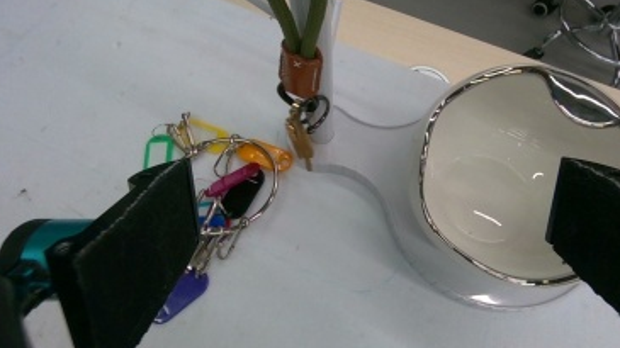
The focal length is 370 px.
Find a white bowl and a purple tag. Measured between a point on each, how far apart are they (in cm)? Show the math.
White bowl: pixel (524, 116), depth ≈ 24.6 cm
Purple tag: pixel (191, 286), depth ≈ 26.5 cm
Difference across the image ≈ 25.9 cm
Depth difference = 26.5 − 24.6 = 1.9 cm
Distance = √(difference across the image² + depth difference²) = √(25.9² + 1.9²) = 26.0 cm
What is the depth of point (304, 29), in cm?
16.7
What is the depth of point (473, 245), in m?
0.265
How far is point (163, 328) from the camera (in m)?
0.257
